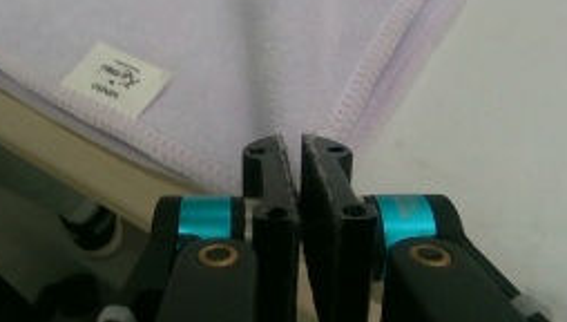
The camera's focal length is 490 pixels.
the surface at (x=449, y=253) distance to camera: 70 mm
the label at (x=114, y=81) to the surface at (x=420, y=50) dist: 103 mm
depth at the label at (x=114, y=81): 164 mm
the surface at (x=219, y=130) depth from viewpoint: 152 mm
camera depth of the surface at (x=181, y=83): 163 mm
